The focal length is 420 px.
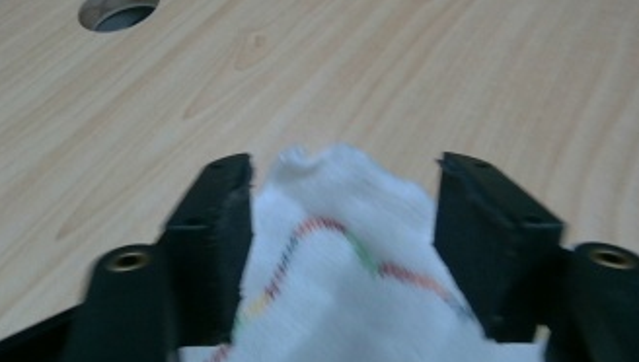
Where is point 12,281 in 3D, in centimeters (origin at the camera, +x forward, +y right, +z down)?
(16.2, -12.0, 3.9)

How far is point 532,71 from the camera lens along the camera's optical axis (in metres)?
0.208

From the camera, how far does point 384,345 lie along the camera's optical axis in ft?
0.455

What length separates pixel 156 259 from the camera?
7.2 cm

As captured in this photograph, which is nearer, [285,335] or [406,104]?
[285,335]

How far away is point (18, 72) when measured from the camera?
0.233m

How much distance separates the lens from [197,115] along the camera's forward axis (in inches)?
8.10

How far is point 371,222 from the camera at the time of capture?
6.56 inches

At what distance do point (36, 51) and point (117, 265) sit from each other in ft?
0.756

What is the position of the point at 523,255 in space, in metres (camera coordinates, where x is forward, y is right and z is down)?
(0.074, 0.036, 0.013)

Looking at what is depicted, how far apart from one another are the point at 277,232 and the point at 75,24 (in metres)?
0.193

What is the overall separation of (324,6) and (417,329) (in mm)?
187

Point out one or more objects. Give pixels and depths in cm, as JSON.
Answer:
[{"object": "cloth", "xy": [343, 294], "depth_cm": 15.1}]

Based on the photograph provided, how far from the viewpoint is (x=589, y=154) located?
17.8 centimetres

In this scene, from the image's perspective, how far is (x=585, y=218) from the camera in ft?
0.530

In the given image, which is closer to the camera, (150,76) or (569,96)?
(569,96)

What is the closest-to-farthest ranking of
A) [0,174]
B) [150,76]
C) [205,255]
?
1. [205,255]
2. [0,174]
3. [150,76]

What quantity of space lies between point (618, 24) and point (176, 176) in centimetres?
23.7
